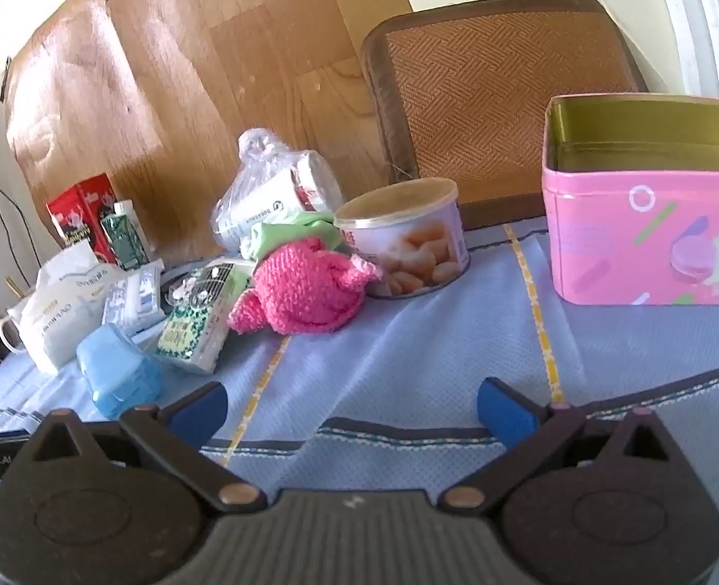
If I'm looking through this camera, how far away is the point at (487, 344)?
approximately 0.175m
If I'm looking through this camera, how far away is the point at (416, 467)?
approximately 0.130m
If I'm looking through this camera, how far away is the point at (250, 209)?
approximately 0.439m
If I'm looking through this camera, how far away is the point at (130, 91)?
approximately 0.457m
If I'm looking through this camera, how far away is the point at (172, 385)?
approximately 0.228m
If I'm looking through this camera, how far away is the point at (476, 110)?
approximately 0.398m
